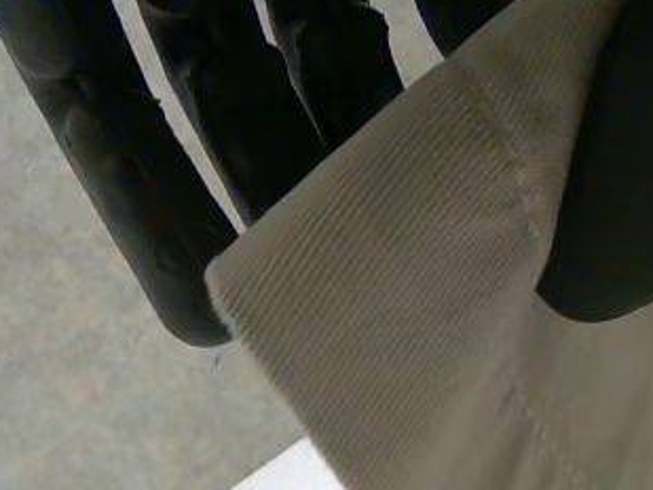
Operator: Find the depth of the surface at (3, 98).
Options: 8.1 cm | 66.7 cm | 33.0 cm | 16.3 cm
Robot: 66.7 cm
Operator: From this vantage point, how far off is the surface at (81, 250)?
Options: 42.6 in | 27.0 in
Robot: 27.0 in
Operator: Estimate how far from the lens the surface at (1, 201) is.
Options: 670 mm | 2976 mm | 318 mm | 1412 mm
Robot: 670 mm
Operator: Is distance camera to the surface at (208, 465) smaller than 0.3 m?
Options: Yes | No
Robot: No
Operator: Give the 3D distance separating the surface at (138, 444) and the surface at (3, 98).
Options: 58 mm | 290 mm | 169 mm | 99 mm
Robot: 290 mm
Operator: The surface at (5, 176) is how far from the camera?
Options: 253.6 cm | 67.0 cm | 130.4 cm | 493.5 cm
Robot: 67.0 cm
